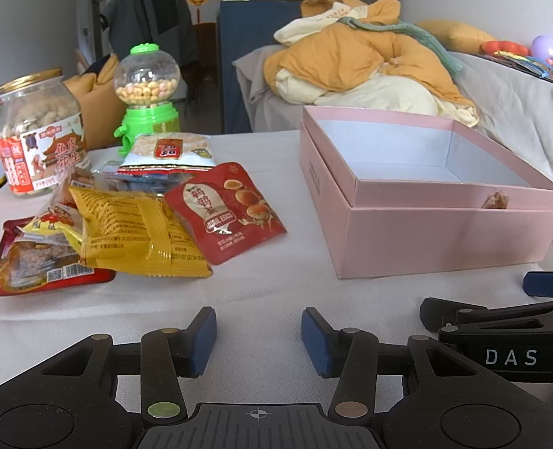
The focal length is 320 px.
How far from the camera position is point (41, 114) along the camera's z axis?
26.9 centimetres

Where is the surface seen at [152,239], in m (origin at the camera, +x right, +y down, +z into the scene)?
(-0.074, 0.008, 0.179)

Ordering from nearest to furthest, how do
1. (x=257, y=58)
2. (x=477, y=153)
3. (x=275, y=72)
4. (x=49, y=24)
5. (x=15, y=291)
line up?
(x=15, y=291), (x=477, y=153), (x=275, y=72), (x=257, y=58), (x=49, y=24)

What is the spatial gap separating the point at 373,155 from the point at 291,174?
0.106m

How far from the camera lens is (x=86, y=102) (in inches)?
46.97

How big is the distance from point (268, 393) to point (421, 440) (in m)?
0.095

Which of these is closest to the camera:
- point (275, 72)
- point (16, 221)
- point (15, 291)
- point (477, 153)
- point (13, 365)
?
point (13, 365)

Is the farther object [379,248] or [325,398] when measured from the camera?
[379,248]

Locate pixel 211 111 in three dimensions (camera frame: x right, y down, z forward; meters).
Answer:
(-0.570, -1.017, 2.683)

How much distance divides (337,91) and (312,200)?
0.786m

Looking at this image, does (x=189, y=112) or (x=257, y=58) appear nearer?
(x=257, y=58)

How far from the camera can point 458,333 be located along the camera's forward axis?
103 millimetres

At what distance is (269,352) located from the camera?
149 mm

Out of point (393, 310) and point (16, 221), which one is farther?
point (16, 221)

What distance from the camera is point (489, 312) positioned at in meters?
0.111

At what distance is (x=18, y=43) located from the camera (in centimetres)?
210.3

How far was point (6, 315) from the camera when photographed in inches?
5.82

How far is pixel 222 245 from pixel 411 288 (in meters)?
0.129

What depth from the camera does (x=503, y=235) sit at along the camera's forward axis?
0.623ft

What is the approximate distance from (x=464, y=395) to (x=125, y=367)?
9.5 centimetres

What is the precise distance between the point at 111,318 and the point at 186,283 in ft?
0.172

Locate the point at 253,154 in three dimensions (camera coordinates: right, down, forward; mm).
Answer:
(-27, -86, 383)

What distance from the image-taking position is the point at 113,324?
0.513 feet
